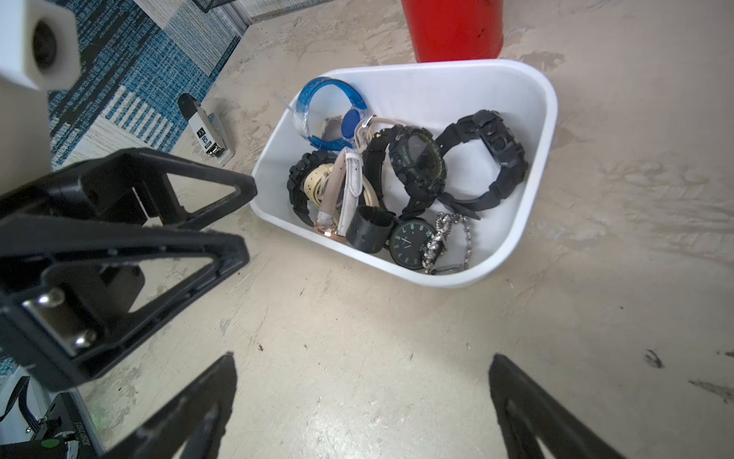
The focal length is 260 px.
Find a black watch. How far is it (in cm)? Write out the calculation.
Location: (416, 158)
Endpoints: (385, 129), (426, 208)
Size in the image = √((426 - 385)² + (208 - 129)²) = 89 px
Real size ≈ 6.9 cm
Distance from the camera = focal length × real size / size in the image = 260 × 6.9 / 89 = 20.2 cm
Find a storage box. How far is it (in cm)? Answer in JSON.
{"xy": [424, 94], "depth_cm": 24.2}
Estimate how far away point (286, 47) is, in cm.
49.6
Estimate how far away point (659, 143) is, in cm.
18.7
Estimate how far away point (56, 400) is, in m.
0.360
